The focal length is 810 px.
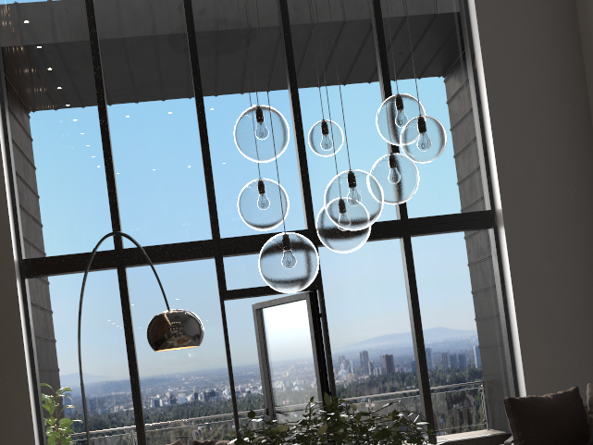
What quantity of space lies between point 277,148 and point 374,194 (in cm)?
54

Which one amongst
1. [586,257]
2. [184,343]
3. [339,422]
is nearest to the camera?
[339,422]

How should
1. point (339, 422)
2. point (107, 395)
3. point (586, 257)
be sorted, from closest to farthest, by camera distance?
point (339, 422), point (107, 395), point (586, 257)

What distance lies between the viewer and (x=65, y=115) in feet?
24.2

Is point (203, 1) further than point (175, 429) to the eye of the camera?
Yes

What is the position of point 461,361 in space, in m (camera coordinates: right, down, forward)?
(1.52, 1.27, 7.37)

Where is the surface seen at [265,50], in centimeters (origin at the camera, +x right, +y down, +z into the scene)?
(-28, -154, 770)

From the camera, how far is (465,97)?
25.7ft

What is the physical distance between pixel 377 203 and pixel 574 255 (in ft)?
15.6

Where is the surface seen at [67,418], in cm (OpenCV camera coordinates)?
(-200, 170, 687)

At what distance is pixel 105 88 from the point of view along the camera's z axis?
7.46 metres

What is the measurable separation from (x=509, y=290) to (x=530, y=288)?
0.19 m

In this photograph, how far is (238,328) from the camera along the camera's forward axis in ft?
79.6

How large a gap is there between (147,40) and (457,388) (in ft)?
13.8

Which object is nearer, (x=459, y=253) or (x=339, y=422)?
(x=339, y=422)

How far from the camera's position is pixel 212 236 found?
284 inches

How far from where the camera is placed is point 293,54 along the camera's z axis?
25.0 feet

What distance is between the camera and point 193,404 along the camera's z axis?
7019 mm

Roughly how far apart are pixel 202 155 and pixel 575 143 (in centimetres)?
340

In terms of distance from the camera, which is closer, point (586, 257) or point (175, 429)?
point (175, 429)

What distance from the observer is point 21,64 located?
7.42 meters

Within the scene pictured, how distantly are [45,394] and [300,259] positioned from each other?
4.58 meters

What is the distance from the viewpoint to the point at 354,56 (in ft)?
25.6
